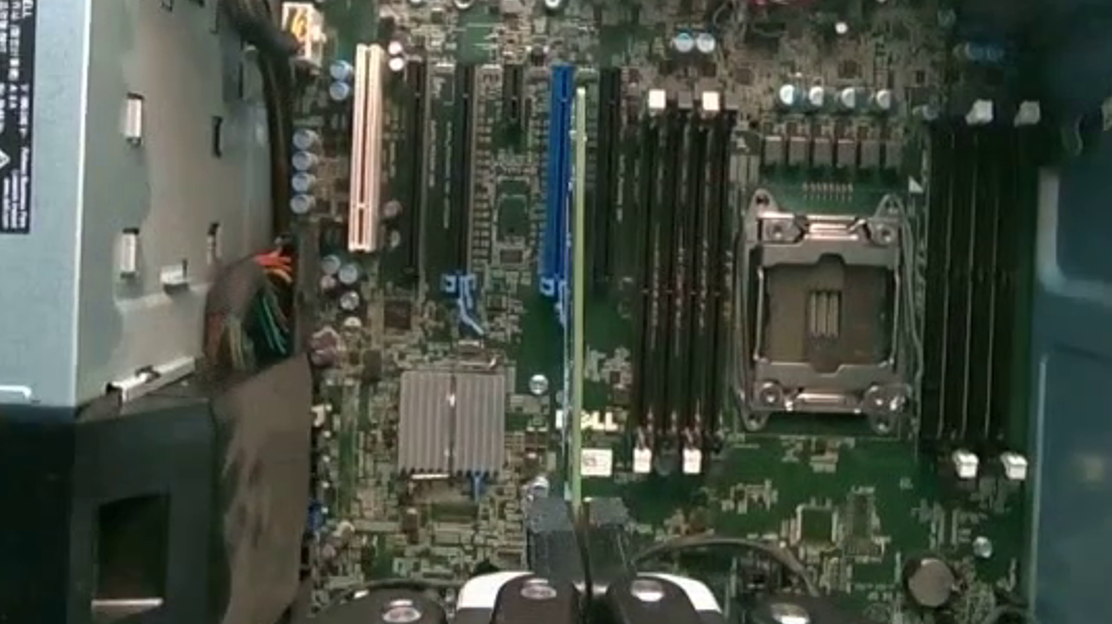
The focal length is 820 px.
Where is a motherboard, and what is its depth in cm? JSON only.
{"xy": [619, 218], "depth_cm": 35.1}
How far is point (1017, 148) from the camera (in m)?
0.35
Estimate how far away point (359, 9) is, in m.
0.35
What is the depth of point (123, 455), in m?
0.21
